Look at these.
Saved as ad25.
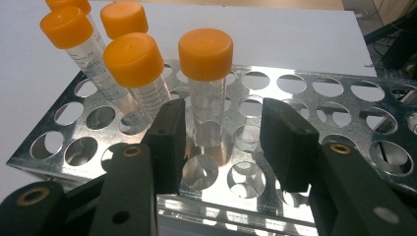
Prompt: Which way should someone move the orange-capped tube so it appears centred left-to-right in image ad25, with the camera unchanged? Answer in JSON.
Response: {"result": "right"}

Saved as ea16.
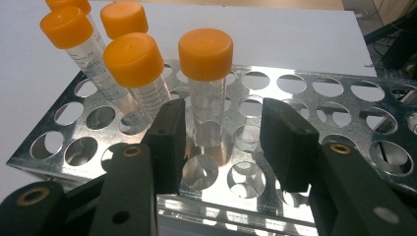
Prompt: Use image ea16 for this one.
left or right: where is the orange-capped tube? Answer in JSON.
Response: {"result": "left"}

